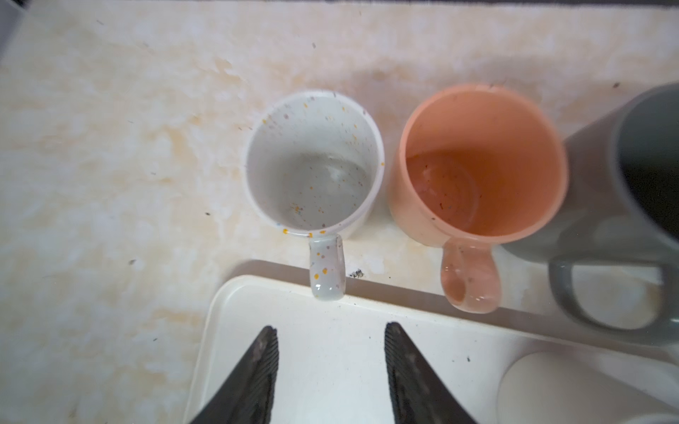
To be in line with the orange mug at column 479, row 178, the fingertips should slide 0.134m to the right.
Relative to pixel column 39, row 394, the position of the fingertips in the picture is higher.
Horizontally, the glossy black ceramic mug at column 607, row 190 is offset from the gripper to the right.
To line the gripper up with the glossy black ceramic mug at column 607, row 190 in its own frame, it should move 0.129m to the right and 0.042m up.
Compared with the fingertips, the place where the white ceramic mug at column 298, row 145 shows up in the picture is higher.
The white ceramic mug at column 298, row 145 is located 0.145m from the end effector's fingertips.
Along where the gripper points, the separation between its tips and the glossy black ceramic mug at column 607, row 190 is 0.037m.
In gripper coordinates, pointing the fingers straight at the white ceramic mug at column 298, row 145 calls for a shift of 0.024m to the left and 0.037m up.
